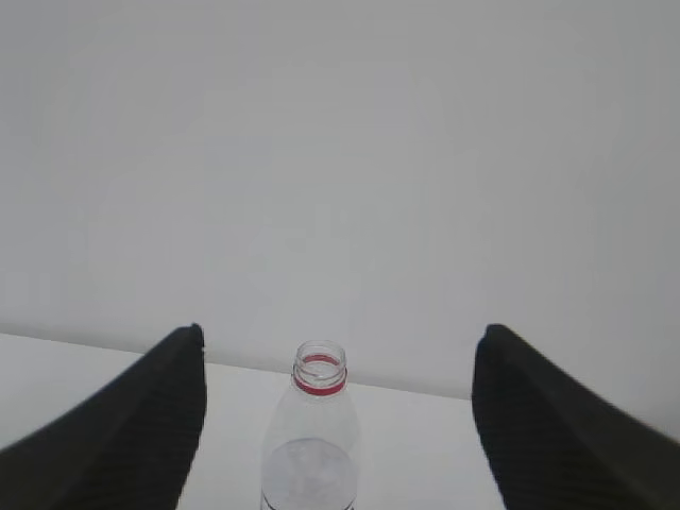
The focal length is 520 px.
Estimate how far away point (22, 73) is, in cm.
50.2
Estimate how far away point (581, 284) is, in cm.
53.9
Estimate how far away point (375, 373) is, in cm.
62.0
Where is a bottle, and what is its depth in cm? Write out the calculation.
Location: (310, 456)
Endpoints: (270, 426), (358, 426)
Apparent size = 358 - 270 = 88 px
Real size ~ 5.4 cm
Depth = focal length * real size / apparent size = 520 * 5.4 / 88 = 31.9 cm
